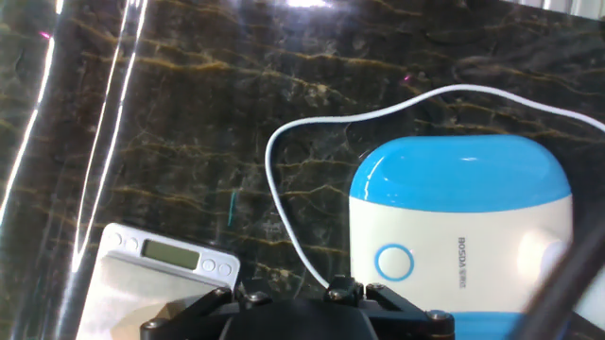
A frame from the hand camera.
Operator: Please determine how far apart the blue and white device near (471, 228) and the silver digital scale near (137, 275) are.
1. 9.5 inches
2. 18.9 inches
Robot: 1.
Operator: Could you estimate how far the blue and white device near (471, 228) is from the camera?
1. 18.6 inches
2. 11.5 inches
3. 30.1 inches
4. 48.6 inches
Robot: 2.
